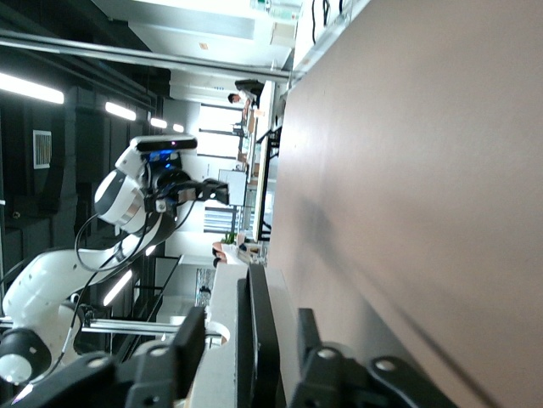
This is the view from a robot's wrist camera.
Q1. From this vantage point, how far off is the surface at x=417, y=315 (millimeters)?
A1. 295

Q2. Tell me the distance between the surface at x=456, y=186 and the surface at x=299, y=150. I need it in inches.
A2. 28.3

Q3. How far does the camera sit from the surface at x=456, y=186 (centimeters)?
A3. 25.8

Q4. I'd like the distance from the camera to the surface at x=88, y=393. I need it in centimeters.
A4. 9.7

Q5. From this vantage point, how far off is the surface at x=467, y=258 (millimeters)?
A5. 239

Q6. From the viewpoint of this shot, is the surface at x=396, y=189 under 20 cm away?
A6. No.

